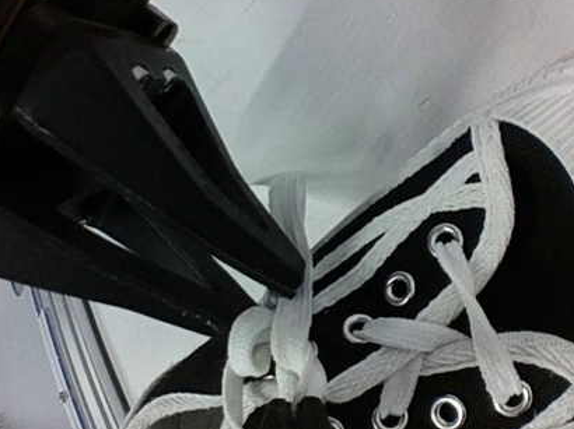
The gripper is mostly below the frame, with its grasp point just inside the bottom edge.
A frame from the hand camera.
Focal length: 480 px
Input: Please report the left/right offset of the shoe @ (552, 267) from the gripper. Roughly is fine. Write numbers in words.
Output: right by five centimetres
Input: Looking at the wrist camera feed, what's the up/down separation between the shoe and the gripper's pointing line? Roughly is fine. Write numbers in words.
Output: up by three centimetres
